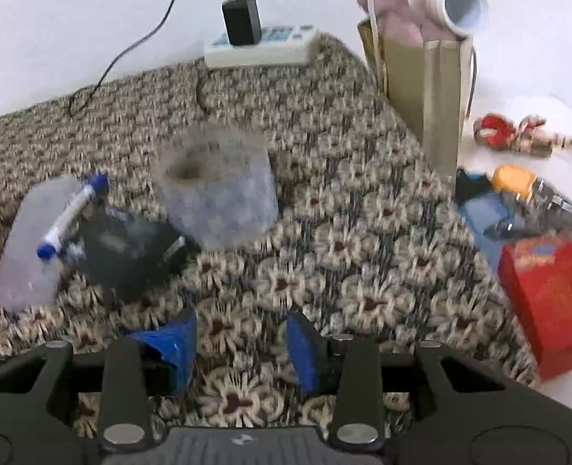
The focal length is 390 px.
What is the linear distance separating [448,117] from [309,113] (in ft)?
0.512

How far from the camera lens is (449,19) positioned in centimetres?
39.2

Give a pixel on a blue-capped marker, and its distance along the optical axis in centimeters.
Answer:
(72, 216), 28.4 centimeters

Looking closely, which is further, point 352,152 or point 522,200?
point 522,200

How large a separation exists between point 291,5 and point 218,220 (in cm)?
46.5

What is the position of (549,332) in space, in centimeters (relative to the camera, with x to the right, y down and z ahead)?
(22.0, 8.2, 26.9)

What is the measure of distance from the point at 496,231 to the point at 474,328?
0.249 meters

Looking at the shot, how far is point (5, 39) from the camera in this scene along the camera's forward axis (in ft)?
1.648

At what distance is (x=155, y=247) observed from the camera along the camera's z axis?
0.253 metres

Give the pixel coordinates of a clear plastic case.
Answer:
(32,243)

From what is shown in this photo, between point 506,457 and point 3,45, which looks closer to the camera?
point 506,457

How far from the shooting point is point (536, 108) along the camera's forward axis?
2.014ft

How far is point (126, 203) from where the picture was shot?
0.326 meters

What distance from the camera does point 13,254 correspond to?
0.262 meters

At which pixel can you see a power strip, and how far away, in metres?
(261, 43), 0.500 metres

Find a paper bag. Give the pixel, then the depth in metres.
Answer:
(429, 88), 0.386 metres

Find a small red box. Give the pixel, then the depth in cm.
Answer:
(556, 301), 28.7 cm

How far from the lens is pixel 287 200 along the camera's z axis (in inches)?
11.91

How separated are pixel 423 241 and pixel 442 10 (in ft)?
0.965

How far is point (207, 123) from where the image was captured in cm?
41.9

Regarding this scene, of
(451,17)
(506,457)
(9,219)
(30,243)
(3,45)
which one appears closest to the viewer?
(506,457)

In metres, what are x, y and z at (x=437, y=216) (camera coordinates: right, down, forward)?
(0.109, -0.011, 0.270)
